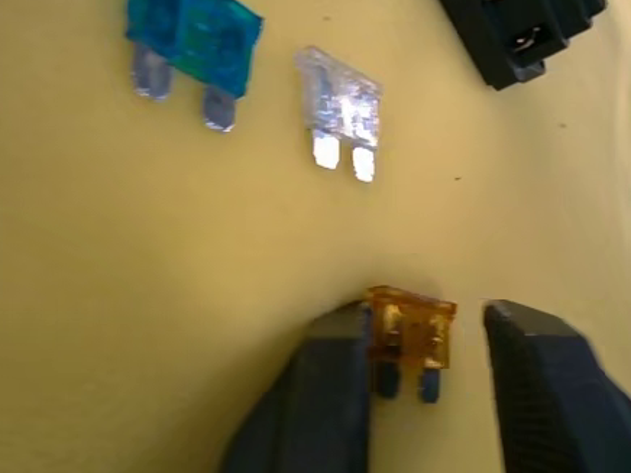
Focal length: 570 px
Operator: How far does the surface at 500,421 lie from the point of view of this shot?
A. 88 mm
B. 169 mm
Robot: A
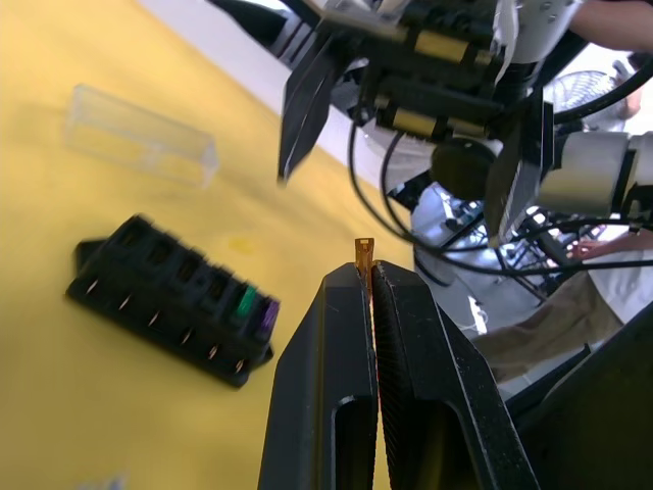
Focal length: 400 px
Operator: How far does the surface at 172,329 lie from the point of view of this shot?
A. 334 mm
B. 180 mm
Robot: B
